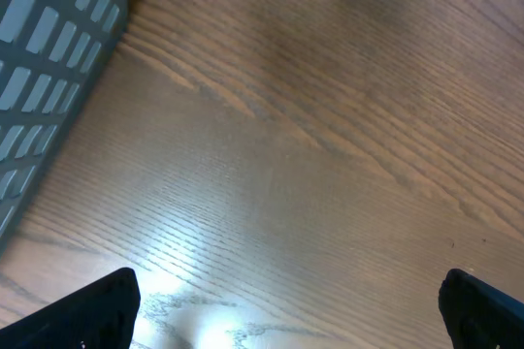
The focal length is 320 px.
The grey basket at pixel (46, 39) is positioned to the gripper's left.
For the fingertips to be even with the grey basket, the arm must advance 13 cm.
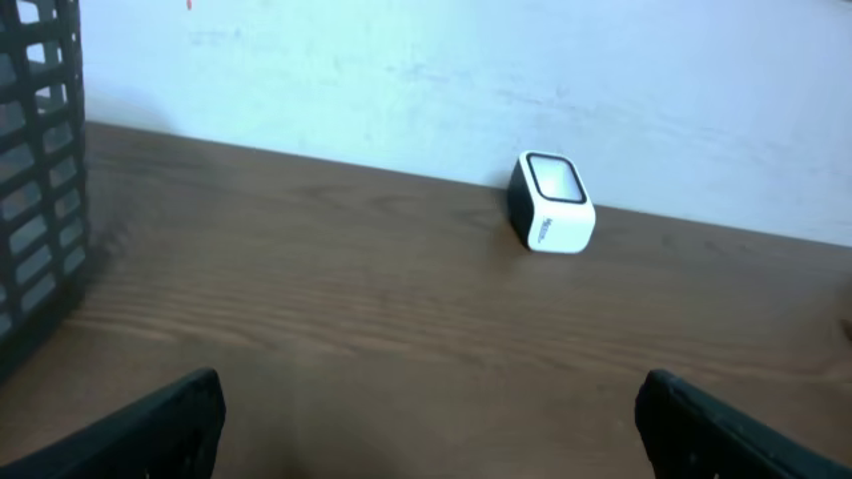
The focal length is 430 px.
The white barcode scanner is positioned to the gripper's right.
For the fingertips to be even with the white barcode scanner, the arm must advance 41 cm.
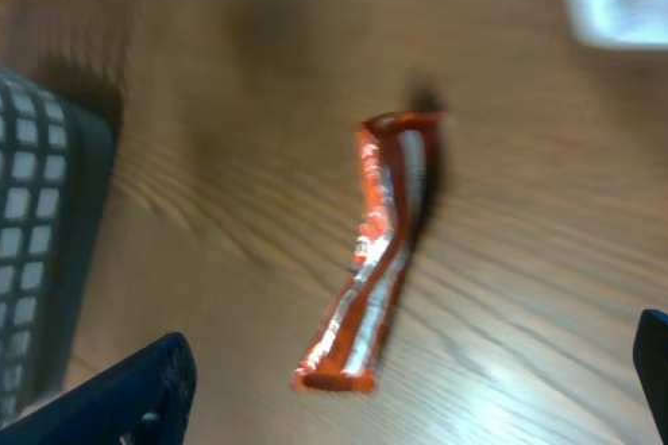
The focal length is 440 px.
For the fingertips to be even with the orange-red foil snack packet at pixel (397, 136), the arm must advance 16 cm.
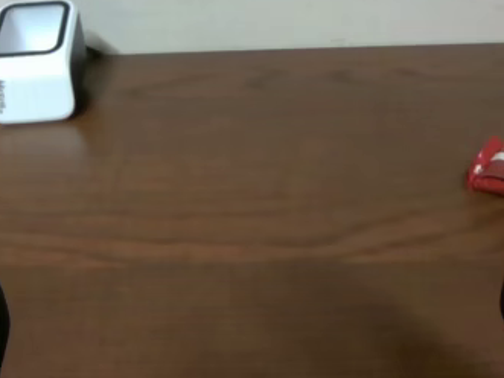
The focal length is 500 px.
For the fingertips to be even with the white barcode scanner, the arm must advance 38 cm.
